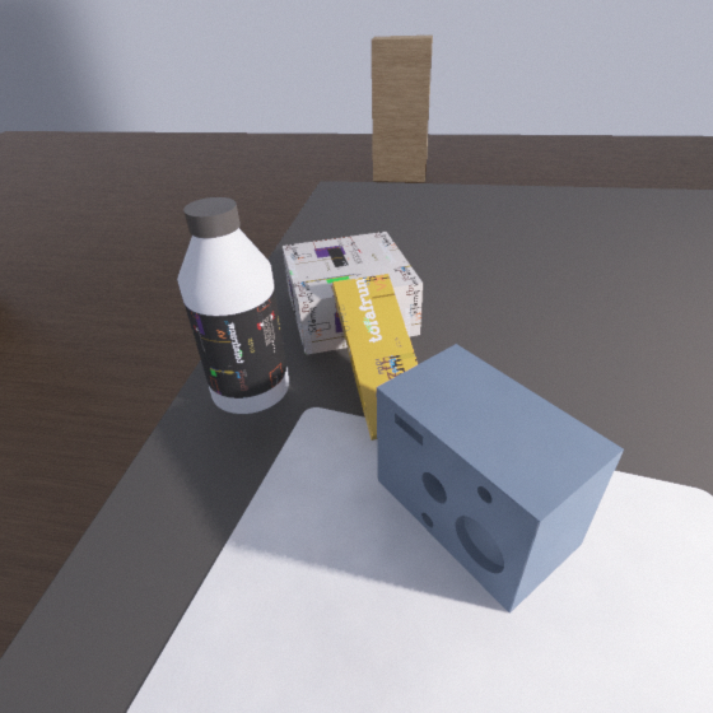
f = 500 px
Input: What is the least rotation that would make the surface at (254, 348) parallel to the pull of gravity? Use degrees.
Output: 0°
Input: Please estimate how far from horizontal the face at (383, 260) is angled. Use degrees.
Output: 0°
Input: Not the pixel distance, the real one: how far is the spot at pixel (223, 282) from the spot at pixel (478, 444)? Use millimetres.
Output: 171 mm
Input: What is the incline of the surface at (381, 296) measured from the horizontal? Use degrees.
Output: 26°
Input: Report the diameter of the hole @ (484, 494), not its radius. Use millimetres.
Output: 8 mm
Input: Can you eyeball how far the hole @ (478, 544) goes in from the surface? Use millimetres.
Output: 6 mm
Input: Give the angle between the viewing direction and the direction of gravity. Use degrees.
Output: 52°
